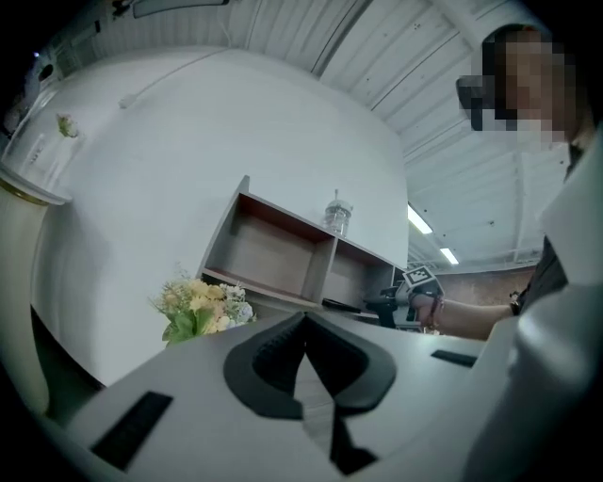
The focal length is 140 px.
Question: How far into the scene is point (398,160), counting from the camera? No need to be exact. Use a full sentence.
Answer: The distance from the camera to point (398,160) is 101cm.

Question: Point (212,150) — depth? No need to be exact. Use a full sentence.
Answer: By my estimate, point (212,150) is 45cm from the camera.

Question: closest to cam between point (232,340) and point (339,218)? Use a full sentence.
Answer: Comparing how far point (232,340) and point (339,218) are from the camera, the nearer is point (232,340).

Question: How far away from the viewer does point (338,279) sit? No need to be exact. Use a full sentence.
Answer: Along the camera's viewing axis, point (338,279) is 56cm out.

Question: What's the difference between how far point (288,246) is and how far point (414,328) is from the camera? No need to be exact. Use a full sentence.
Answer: Taking point (414,328) as the reference, point (288,246) is farther away by 29cm.

